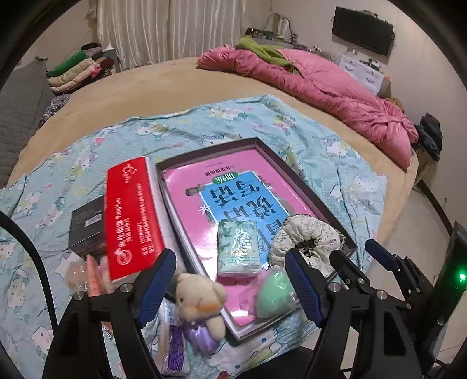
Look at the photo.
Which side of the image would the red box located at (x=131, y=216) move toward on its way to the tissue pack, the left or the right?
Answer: right
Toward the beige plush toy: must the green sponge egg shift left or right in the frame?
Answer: left
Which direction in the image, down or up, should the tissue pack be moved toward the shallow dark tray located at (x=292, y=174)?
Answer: up
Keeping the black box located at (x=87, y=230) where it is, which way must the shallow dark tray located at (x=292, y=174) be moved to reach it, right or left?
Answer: left
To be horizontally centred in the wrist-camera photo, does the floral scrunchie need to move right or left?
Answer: left
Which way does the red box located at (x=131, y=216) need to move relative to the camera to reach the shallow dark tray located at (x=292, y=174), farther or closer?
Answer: farther
